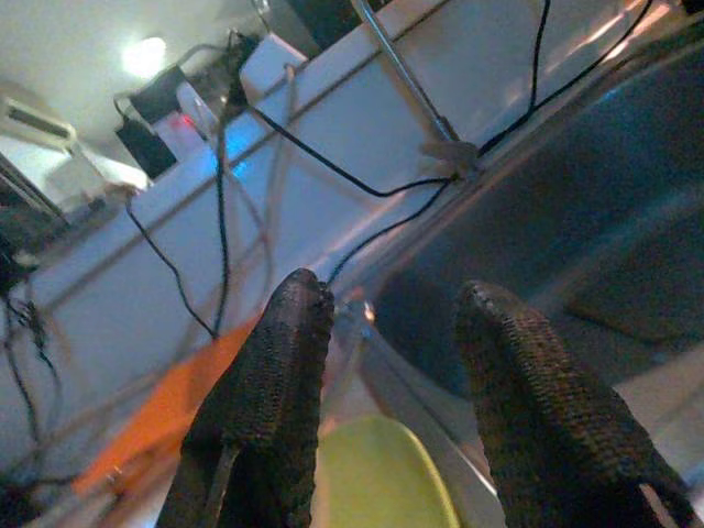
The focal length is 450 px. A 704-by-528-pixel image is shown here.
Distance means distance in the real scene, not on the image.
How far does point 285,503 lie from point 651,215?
571mm

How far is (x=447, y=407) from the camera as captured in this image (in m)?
0.229

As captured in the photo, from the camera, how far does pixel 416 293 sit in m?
0.481

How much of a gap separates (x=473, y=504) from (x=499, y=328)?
0.120 meters

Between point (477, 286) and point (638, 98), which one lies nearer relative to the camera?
point (477, 286)

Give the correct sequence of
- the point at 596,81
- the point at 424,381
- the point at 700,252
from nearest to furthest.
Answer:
the point at 424,381, the point at 700,252, the point at 596,81

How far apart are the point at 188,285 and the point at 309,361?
1.586 ft

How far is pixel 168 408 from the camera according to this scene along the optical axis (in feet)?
1.350

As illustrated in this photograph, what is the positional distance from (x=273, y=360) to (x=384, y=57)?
540 millimetres

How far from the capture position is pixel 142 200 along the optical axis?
0.496 m

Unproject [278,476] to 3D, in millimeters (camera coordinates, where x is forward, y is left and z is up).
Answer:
(60, 10, -29)

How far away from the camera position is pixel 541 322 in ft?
0.250

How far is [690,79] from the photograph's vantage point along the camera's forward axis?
17.60 inches

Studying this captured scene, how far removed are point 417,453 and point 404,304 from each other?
28.3 centimetres

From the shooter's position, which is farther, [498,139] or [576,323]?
[498,139]

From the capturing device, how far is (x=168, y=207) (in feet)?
1.649

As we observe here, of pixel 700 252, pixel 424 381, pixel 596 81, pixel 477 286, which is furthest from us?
pixel 596 81

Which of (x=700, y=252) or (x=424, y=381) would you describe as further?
(x=700, y=252)

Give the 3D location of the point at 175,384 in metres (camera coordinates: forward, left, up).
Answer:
(0.431, 0.175, -0.118)

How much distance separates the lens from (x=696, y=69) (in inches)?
17.37

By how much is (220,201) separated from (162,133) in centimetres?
16.8

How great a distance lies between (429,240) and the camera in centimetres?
49.4

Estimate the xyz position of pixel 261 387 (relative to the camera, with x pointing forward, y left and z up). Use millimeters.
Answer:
(66, 14, -18)
